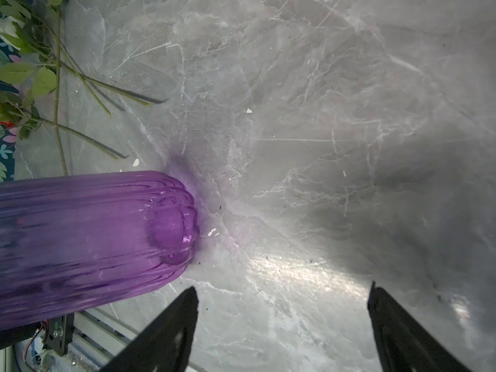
(1) How far away along the pointing direction is the vase at (79, 243) from the gripper fingertips (metres)? Roughly is fine. Just the number.
Solution: 0.05
(2) how far left or right do the fingers have to go to be in line with the vase at (79, 243)
Answer in metres. Roughly is fine. Just the number. Positive means right.
Solution: -0.14
